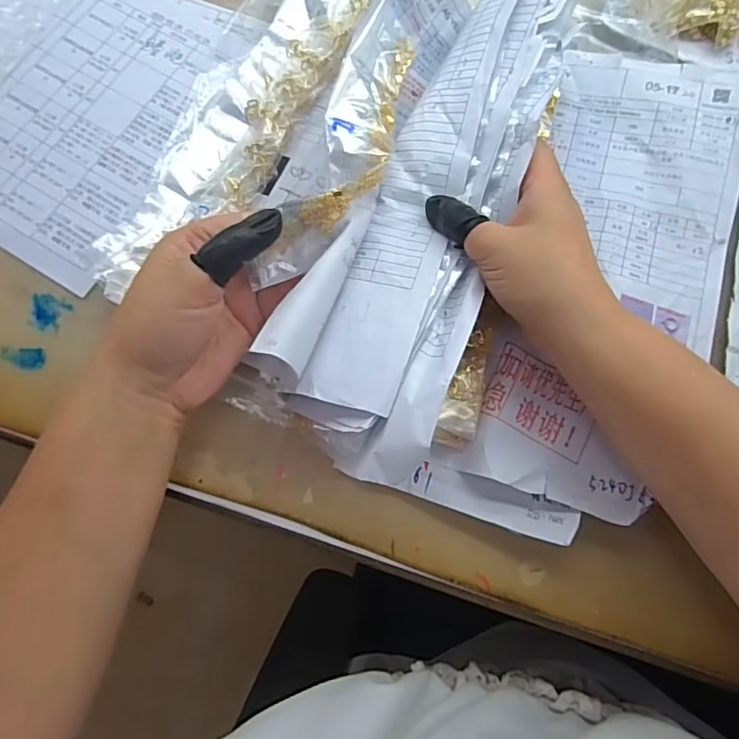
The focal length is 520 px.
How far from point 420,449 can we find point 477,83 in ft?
0.68

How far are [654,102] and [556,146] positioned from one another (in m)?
0.07

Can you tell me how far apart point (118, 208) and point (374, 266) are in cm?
18.2

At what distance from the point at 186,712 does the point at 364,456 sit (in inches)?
40.34

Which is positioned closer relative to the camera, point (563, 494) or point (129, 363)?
point (129, 363)

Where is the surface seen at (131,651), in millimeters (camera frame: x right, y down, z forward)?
(-413, 481, 1030)

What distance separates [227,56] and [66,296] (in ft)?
0.64

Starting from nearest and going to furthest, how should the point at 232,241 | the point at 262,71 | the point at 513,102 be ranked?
1. the point at 232,241
2. the point at 513,102
3. the point at 262,71

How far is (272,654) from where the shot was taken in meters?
0.45

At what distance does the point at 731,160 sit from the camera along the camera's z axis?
0.30 metres

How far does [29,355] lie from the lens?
322 mm

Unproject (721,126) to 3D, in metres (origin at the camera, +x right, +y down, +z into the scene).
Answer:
(0.227, -0.157, 0.305)

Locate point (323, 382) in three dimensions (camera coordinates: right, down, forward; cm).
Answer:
(-2.2, 0.4, 26.4)

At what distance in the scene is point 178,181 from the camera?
0.33 m

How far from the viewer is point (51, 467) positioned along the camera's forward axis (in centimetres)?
24.6

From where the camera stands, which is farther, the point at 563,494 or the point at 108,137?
the point at 108,137

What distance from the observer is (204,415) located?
1.023 ft

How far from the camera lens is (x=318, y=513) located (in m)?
0.30

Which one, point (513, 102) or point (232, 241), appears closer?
point (232, 241)

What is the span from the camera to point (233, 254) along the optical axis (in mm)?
235

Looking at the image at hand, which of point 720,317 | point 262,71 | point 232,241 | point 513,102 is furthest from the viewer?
point 262,71

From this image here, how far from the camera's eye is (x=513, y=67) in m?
0.28

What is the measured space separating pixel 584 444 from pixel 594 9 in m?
0.31
